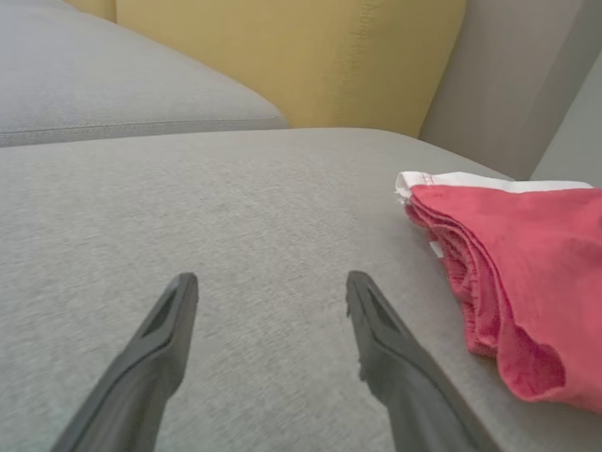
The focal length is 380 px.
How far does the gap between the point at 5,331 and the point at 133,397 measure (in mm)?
104

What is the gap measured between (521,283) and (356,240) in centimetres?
9.5

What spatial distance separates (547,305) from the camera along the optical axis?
17.9 cm

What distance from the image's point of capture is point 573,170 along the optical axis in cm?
90.4

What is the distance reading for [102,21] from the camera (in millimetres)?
1051

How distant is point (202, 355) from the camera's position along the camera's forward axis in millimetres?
143

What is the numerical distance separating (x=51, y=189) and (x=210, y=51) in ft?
2.594

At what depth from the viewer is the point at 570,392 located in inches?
6.08

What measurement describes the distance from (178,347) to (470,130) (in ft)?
2.854

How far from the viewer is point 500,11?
2.456 feet

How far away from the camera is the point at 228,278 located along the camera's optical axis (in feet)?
0.601

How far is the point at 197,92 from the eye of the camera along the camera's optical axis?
1.982 ft

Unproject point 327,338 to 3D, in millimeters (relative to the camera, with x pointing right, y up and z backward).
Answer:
(12, -51, -168)

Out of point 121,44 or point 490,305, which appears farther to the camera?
point 121,44

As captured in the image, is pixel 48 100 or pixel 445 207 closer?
pixel 445 207

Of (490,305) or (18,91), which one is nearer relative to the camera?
(490,305)

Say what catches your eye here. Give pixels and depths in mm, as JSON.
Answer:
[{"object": "garment", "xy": [554, 291], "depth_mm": 188}]

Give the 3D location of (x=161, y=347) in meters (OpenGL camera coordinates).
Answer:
(-0.029, -0.025, -0.075)
